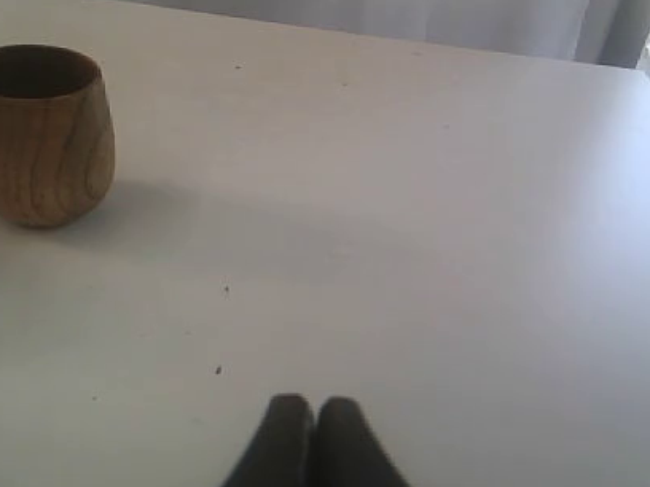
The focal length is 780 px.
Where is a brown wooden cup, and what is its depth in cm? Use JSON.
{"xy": [34, 113], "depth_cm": 36.8}
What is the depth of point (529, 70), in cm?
70.7
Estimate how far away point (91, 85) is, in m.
0.387
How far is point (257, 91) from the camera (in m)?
0.601
